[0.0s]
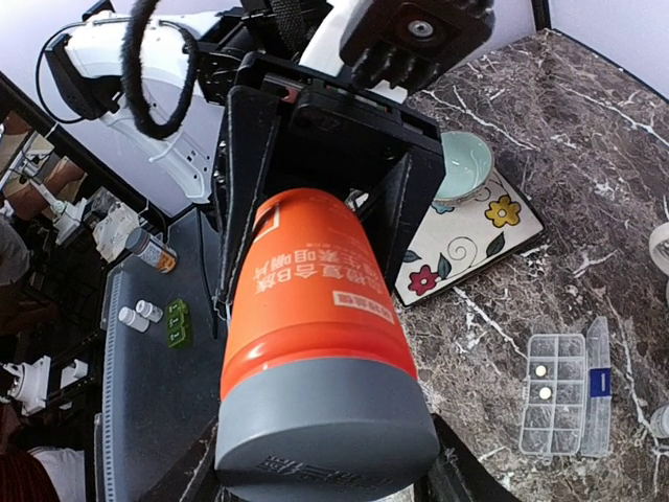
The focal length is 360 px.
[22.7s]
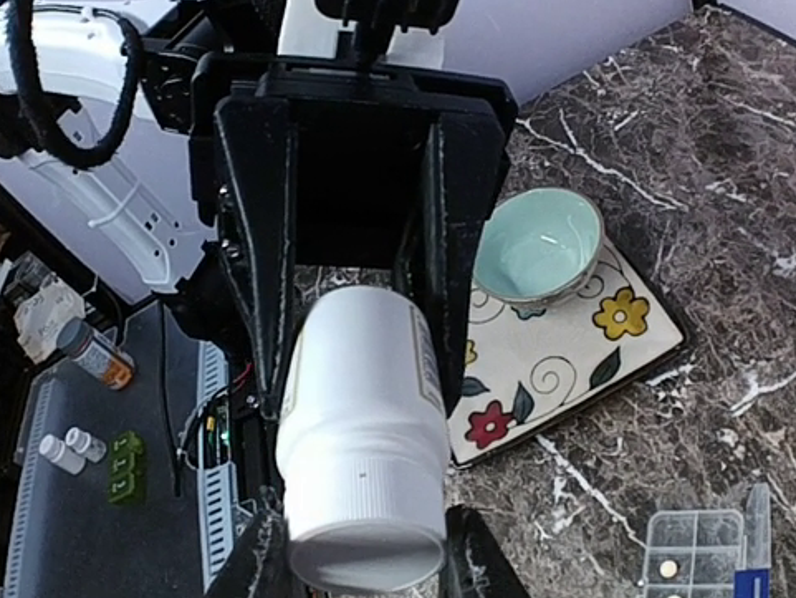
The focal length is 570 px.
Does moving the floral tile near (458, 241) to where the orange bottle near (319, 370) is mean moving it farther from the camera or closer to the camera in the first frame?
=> closer
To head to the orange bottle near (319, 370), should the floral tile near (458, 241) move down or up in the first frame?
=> down
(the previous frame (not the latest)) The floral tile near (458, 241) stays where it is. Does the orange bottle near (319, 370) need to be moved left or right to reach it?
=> right
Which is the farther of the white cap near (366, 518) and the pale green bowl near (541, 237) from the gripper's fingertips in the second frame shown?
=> pale green bowl
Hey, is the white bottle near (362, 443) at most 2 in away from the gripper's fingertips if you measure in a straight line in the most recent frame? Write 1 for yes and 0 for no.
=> 1
